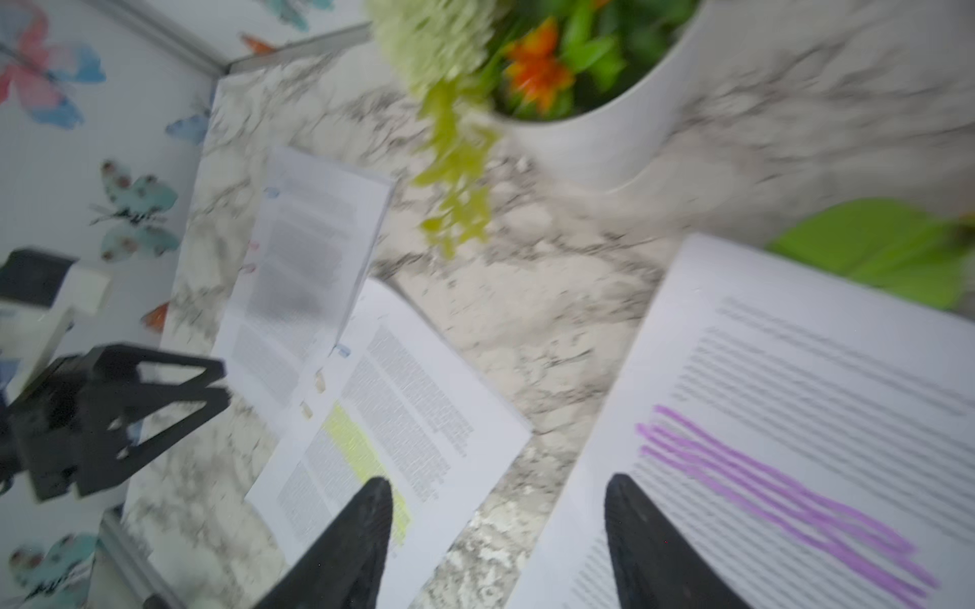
How far ahead of your fingertips is the sheet at (401, 415), counting only the way the gripper faces, in cm? Leave out the unit.
17.8
Horizontal alignment with the sheet at (401, 415) requires moving which way, left or right?
left
